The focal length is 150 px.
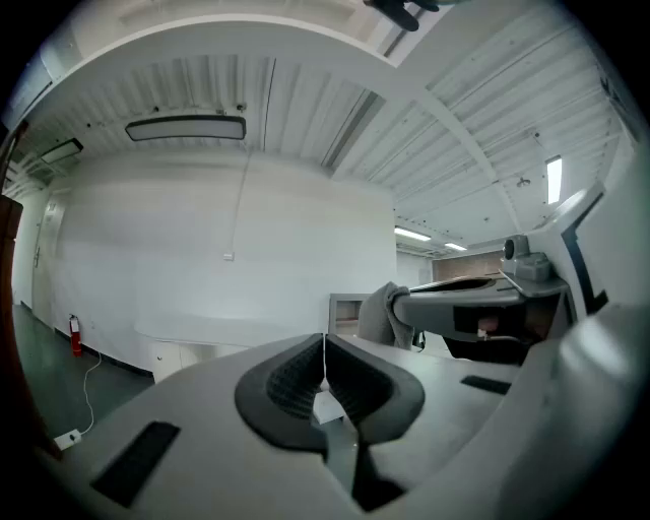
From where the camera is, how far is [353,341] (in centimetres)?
9.6

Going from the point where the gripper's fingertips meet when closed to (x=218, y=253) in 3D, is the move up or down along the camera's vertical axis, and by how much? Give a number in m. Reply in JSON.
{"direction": "up", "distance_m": 0.114}

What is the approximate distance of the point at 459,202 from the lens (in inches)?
89.53

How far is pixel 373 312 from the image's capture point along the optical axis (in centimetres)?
14.6

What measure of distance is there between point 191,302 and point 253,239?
0.84m

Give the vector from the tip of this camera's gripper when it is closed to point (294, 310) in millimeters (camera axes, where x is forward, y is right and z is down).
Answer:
(1351, -306, 447)

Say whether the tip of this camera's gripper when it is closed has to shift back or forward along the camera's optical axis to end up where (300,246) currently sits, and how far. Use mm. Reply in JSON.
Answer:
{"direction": "forward", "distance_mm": 1470}

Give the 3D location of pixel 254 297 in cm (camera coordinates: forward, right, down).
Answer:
(135.1, -65.5, 35.1)

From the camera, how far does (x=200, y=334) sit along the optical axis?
3.641 feet

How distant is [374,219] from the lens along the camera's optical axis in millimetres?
2008

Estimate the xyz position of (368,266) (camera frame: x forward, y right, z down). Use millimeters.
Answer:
(1851, 541, 85)

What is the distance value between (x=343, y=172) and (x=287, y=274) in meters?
1.40

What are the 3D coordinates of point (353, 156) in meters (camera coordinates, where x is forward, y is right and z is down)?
(1.500, 0.329, -1.140)

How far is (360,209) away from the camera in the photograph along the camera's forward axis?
1949mm

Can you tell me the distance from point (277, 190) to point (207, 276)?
1.14 m

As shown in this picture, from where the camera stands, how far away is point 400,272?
193.92 inches

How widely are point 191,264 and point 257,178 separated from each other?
1.13 metres

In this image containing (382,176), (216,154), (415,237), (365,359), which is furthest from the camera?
(415,237)

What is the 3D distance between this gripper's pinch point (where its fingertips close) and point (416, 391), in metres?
0.07

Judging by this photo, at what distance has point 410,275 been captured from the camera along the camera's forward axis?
5.07 metres

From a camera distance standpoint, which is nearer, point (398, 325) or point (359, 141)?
point (398, 325)

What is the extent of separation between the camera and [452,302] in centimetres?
8.2

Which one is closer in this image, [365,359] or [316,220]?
[365,359]

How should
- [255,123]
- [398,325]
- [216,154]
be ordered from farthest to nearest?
[216,154], [255,123], [398,325]

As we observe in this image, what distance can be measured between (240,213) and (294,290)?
37.53 inches

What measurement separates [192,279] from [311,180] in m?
1.68
